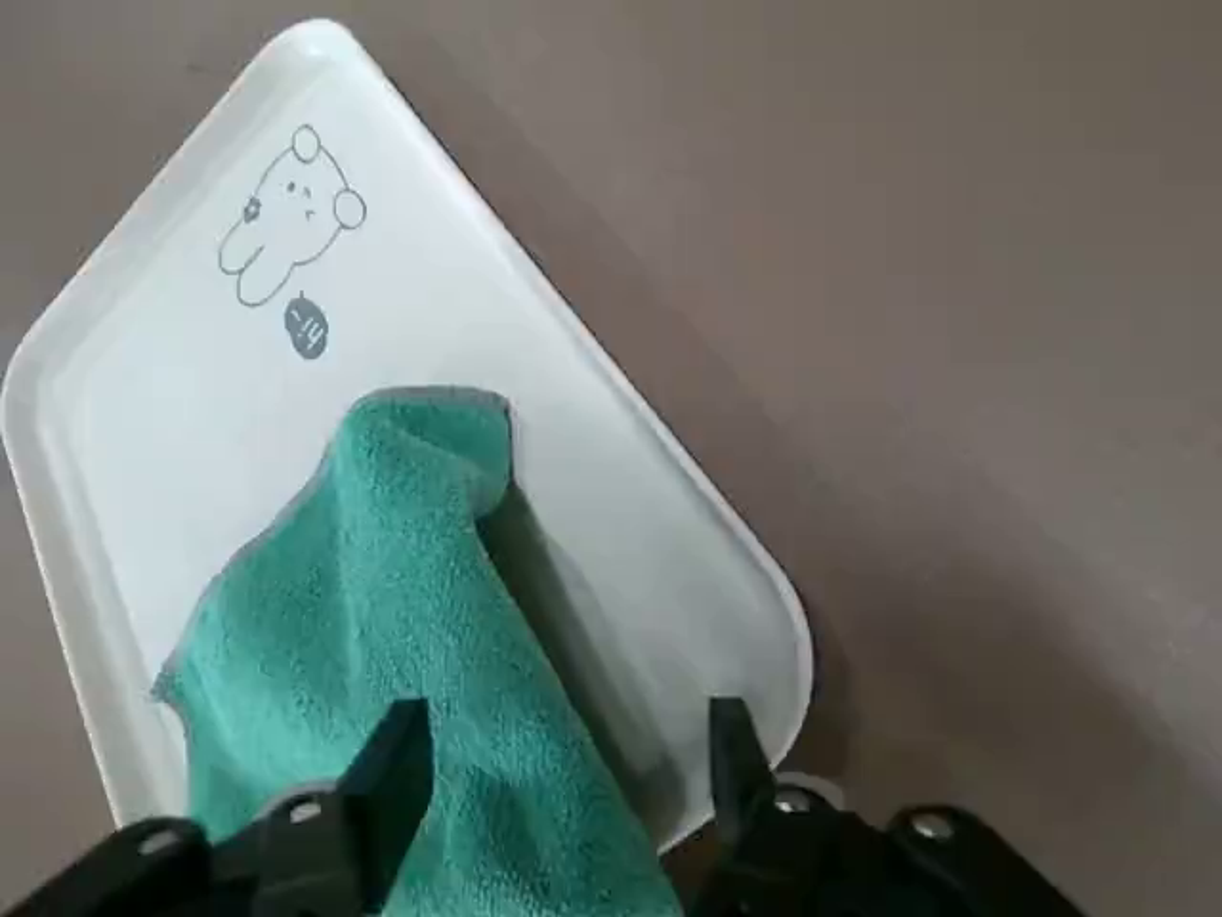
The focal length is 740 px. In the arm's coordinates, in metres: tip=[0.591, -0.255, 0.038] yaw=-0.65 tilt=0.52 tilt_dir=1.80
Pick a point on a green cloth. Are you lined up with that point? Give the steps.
Green cloth: at (413, 650)
Spot straight below the gripper: (579, 719)
Error right in the picture ≈ -0.032 m
Error up in the picture ≈ 0.014 m
Picture right, in the arm's axes = (cos(yaw), sin(yaw)) = (cos(-0.65), sin(-0.65)) = (0.796, -0.605)
Picture up, in the arm's axes = (-sin(yaw), cos(yaw)) = (0.605, 0.796)
Move = error right × picture right + error up × picture up = -0.032 × (0.796, -0.605) + 0.014 × (0.605, 0.796) = (-0.017, 0.031) m
Goal = tip + move = (0.591, -0.255) + (-0.017, 0.031) = (0.574, -0.224) m
Distance to move = √((-0.017)² + 0.031²) = 0.035 m
Lined up (within 0.02 m)? 0.035 ≥ 0.02, so no
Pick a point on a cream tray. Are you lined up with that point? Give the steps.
Cream tray: at (193, 363)
Spot straight below the gripper: (579, 719)
Error right in the picture ≈ -0.179 m
Error up in the picture ≈ 0.116 m
Picture right, in the arm's axes = (cos(yaw), sin(yaw)) = (cos(-0.65), sin(-0.65)) = (0.796, -0.605)
Picture up, in the arm's axes = (-sin(yaw), cos(yaw)) = (0.605, 0.796)
Move = error right × picture right + error up × picture up = -0.179 × (0.796, -0.605) + 0.116 × (0.605, 0.796) = (-0.072, 0.201) m
Goal = tip + move = (0.591, -0.255) + (-0.072, 0.201) = (0.519, -0.054) m
Distance to move = √((-0.072)² + 0.201²) = 0.214 m
Lined up (within 0.02 m)? 0.214 ≥ 0.02, so no
